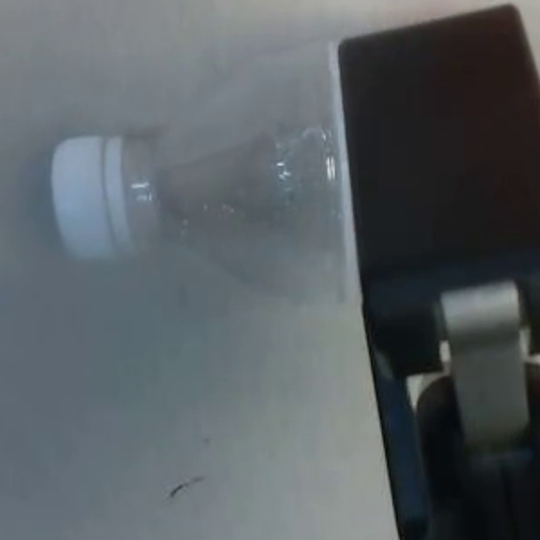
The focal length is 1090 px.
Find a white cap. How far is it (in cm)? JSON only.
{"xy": [101, 188], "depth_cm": 27.7}
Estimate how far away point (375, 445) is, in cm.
39.9
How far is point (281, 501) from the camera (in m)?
0.415
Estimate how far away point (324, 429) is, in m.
0.393
